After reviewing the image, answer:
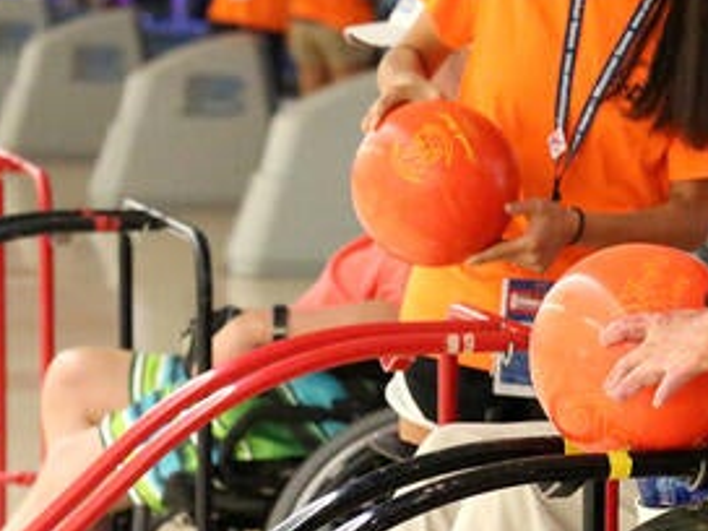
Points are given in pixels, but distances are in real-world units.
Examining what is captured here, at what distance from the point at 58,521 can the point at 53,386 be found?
1278 millimetres

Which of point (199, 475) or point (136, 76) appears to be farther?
point (136, 76)

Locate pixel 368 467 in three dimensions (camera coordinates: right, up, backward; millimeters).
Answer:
(24, -344, -5049)

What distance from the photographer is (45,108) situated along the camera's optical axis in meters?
15.7

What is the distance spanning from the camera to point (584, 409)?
10.4ft

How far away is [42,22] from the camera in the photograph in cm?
1812

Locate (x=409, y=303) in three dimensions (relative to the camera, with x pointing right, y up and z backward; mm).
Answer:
(88, -60, -4676)

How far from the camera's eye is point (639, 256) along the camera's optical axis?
10.7 ft

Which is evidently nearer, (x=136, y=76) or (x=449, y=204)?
(x=449, y=204)

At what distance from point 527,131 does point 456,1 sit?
256mm

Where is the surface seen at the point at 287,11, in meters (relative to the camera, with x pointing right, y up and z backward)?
(-0.35, 1.32, -15.50)

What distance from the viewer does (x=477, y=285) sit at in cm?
451

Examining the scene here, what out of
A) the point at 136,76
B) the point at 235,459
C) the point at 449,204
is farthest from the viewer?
the point at 136,76

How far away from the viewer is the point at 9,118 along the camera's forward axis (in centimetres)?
1572

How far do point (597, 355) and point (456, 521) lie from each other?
756 mm

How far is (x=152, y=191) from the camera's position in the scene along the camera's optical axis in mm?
13544

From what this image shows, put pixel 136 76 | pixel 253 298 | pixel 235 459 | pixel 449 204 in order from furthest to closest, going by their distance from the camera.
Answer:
pixel 136 76, pixel 253 298, pixel 235 459, pixel 449 204

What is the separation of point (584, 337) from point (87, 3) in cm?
2063

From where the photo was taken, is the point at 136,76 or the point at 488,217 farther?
the point at 136,76

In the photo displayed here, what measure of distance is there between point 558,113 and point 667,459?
1.47 metres

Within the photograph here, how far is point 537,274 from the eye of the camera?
174 inches

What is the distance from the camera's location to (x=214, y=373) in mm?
3897

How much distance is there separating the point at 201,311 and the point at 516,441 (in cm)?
159
